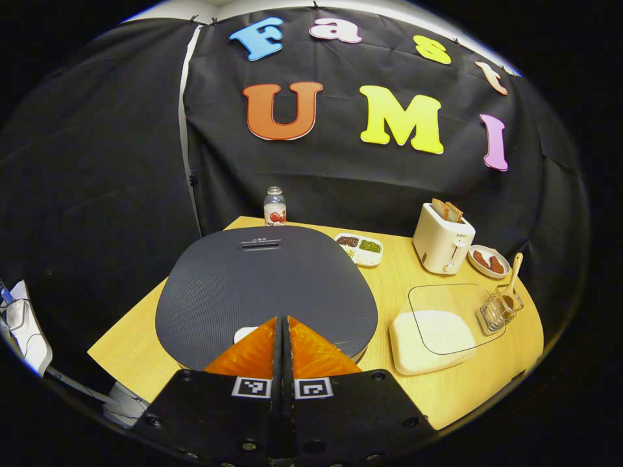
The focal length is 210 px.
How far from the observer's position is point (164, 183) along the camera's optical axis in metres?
0.69

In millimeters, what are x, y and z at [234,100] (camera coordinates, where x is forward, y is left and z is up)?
(643, 299, 629)

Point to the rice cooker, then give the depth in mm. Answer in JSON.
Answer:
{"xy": [265, 292], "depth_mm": 172}

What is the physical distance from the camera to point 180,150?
27.40 inches

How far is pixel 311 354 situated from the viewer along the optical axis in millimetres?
93

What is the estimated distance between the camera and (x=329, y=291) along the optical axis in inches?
7.07

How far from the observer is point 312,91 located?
62.2 centimetres

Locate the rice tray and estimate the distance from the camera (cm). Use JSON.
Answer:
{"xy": [433, 331], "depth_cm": 31.1}

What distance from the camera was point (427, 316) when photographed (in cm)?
34.9

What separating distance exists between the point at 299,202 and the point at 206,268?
67.4 centimetres

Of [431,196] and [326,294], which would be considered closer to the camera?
[326,294]

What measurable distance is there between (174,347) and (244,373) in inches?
3.32

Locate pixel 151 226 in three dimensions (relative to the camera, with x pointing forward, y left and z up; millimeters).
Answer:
(688, 677, 36)

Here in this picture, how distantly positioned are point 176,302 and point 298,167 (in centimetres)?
72.6

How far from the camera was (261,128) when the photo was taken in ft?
2.31

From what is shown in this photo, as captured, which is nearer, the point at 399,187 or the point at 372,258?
the point at 372,258

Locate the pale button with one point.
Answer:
(244, 333)

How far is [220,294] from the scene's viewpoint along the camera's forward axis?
16.4cm

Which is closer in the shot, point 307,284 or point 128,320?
point 307,284

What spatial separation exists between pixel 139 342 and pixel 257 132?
850 millimetres
